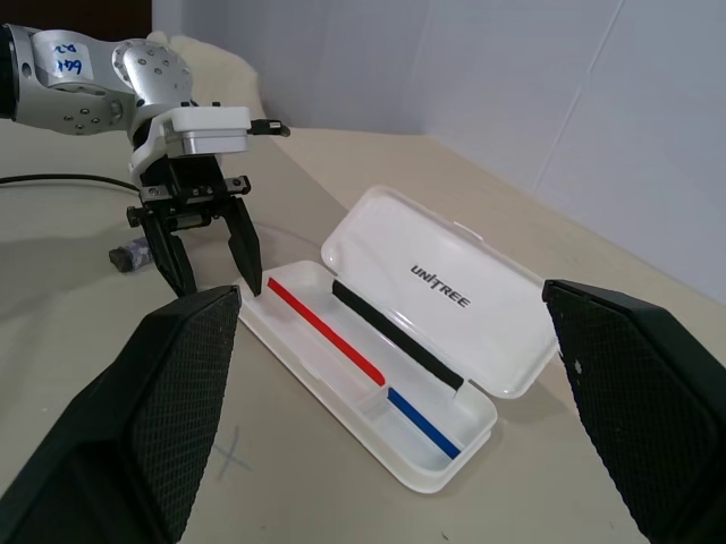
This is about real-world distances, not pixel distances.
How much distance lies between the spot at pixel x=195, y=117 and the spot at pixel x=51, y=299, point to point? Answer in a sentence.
The Euclidean distance from the spot at pixel x=195, y=117 to the spot at pixel x=51, y=299 measures 166 millimeters.
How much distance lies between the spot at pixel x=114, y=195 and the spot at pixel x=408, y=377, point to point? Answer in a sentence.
The Euclidean distance from the spot at pixel x=114, y=195 to the spot at pixel x=408, y=377 measures 332 millimeters.
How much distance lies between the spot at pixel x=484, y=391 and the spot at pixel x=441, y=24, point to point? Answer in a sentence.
The Euclidean distance from the spot at pixel x=484, y=391 to the spot at pixel x=441, y=24 measures 797 millimeters.
